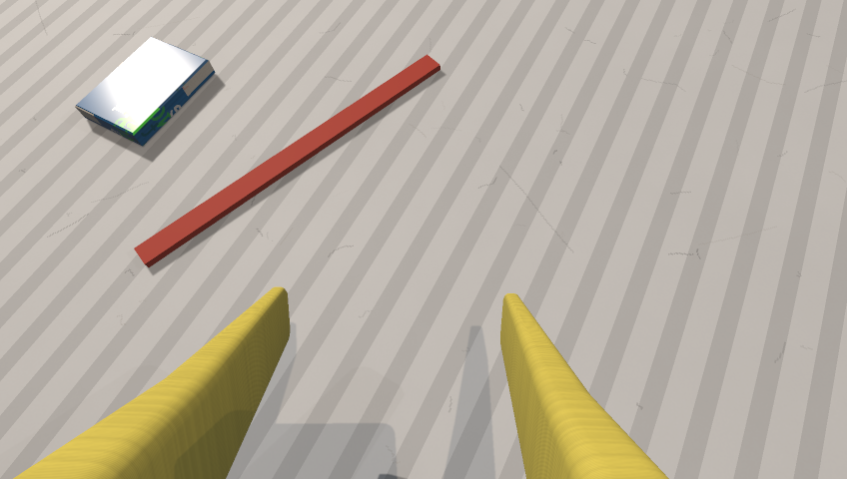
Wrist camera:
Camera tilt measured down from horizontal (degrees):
62
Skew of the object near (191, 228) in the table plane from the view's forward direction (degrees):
54
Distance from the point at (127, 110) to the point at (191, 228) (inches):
2.8
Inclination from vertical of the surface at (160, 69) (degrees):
90
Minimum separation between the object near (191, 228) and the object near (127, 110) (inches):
1.9
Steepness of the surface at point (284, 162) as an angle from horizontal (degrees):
1
